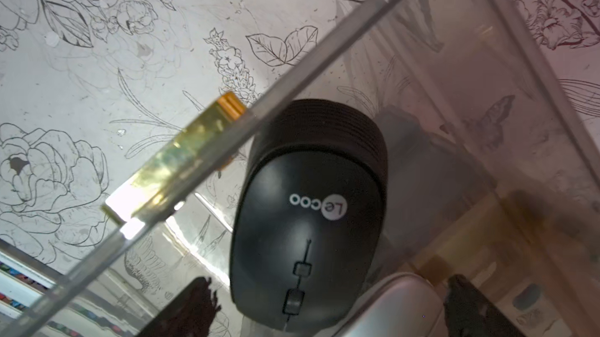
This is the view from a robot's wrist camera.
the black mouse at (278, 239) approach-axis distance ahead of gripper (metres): 0.019
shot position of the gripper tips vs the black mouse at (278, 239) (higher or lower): lower
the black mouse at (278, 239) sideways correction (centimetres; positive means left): 2.1
